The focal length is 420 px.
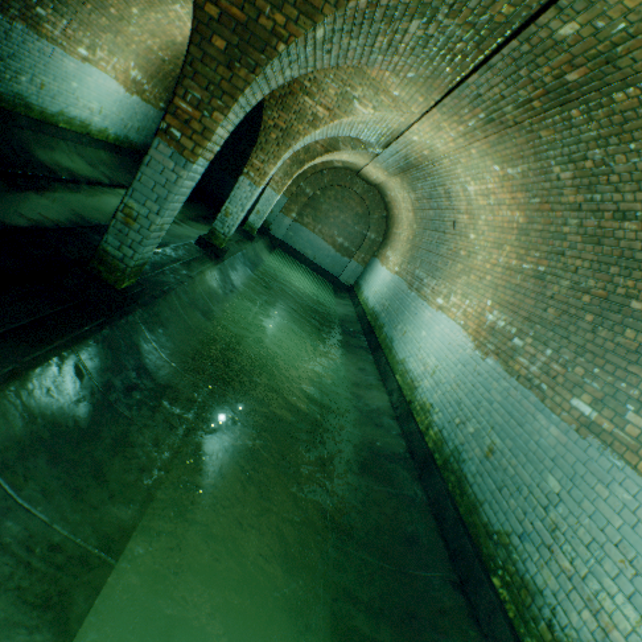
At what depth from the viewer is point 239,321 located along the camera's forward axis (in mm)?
7812

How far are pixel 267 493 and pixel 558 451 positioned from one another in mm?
2928

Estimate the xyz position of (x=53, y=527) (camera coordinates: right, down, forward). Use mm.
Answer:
(-1627, 1253, 2580)

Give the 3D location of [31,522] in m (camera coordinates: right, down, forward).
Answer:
(-1.71, 1.19, 2.50)

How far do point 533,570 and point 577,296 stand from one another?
296 centimetres

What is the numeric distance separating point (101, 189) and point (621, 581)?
11678 mm

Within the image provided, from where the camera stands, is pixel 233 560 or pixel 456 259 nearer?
pixel 233 560

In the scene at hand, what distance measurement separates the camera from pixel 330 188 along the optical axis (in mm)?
18750

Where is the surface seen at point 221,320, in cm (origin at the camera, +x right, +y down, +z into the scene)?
(-171, -2, 721)

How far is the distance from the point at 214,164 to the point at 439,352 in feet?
48.2

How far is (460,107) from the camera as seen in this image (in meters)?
5.49

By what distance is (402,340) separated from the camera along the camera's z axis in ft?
32.2

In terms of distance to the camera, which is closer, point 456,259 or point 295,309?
point 456,259

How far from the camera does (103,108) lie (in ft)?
36.9

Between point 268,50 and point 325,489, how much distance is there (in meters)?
4.53

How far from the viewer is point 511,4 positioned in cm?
334

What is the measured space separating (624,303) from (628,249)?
538mm

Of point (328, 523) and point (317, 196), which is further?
point (317, 196)

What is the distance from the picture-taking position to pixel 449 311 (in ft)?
27.4

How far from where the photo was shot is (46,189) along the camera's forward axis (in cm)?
798

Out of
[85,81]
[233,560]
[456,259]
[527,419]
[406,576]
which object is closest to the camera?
[233,560]

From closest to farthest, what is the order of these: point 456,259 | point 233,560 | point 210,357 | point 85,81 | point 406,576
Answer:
point 233,560, point 406,576, point 210,357, point 456,259, point 85,81

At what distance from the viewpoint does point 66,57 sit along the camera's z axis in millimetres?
8896
